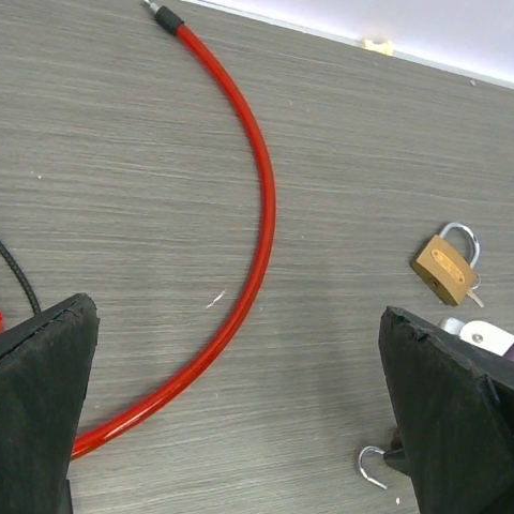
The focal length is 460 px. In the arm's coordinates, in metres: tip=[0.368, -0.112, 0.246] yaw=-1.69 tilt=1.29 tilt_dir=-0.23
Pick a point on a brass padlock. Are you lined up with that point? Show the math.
Brass padlock: at (441, 267)
Spot straight below the gripper: (126, 392)
Gap right in the picture ≈ 0.315 m
Gap up in the picture ≈ 0.143 m
Picture right, in the arm's axes = (cos(yaw), sin(yaw)) = (cos(-1.69), sin(-1.69)) = (-0.119, -0.993)
Picture up, in the arm's axes = (-sin(yaw), cos(yaw)) = (0.993, -0.119)
Move = gap right × picture right + gap up × picture up = 0.315 × (-0.119, -0.993) + 0.143 × (0.993, -0.119) = (0.105, -0.330) m
New position = tip + move = (0.368, -0.112) + (0.105, -0.330) = (0.473, -0.442) m
Length of the move = √(0.105² + (-0.330)²) = 0.346 m
Lined up (within 0.02 m)? 0.346 ≥ 0.02, so no
